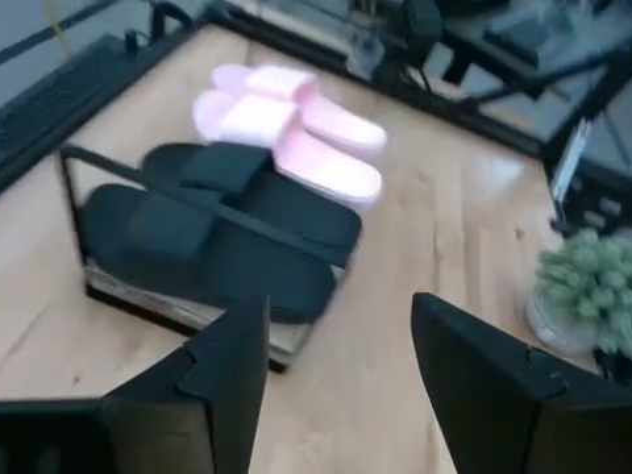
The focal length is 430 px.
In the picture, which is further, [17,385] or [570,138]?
[570,138]

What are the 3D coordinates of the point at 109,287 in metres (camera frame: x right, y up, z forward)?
(-0.184, -0.045, 0.374)

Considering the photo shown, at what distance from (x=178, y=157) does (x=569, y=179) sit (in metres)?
0.691

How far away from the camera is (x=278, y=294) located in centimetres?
37.3

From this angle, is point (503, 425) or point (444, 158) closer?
point (503, 425)

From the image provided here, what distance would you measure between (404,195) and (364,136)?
12.4 centimetres

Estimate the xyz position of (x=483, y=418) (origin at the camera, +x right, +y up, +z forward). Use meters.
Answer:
(0.029, -0.031, 0.074)

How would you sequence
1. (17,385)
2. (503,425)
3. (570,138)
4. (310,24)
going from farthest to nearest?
(310,24) > (570,138) > (17,385) > (503,425)

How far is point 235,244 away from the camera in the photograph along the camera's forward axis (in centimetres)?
39.6

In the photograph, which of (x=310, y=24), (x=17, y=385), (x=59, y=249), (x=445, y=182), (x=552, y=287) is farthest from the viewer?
(x=310, y=24)

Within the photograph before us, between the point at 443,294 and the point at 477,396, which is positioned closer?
the point at 477,396

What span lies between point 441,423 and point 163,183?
0.364 meters

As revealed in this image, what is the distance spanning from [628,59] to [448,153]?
0.318m

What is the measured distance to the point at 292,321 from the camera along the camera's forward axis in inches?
14.72

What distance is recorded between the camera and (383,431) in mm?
397

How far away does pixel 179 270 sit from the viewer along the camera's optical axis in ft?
1.120

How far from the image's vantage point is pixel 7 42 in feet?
6.191

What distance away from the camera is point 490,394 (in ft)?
0.233

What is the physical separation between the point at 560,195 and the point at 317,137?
19.15 inches

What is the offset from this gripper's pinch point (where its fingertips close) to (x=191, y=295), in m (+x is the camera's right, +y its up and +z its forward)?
(-0.113, -0.030, 0.250)

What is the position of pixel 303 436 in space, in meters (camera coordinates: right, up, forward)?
(-0.011, -0.176, 0.373)

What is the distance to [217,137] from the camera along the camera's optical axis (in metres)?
0.482

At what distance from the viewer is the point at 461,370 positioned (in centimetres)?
8.1

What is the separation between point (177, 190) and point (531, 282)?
492mm

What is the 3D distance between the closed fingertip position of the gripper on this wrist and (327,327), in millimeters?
353

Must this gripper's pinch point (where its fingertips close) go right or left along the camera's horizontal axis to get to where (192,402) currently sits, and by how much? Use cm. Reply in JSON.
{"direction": "left", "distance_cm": 2.4}

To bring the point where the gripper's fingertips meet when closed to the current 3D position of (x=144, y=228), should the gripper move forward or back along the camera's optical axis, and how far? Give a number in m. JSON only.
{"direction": "forward", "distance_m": 0.237}
